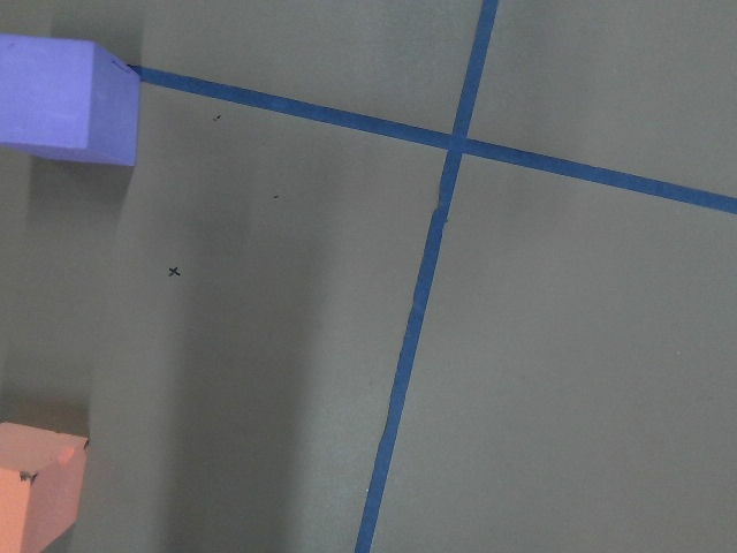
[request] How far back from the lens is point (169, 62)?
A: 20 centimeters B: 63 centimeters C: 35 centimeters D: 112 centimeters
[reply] C
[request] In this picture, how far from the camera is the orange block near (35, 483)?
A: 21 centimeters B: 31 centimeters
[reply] B
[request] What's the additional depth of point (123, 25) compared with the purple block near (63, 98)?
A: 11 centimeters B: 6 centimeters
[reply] B
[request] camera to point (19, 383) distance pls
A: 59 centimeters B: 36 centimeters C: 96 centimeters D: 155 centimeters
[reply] B
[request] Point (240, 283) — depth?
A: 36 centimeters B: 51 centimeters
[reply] A
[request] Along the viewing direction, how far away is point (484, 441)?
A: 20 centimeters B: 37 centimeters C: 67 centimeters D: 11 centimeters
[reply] B
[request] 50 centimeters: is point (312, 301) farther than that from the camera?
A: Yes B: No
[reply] B
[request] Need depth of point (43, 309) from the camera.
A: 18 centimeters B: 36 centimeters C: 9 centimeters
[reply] B
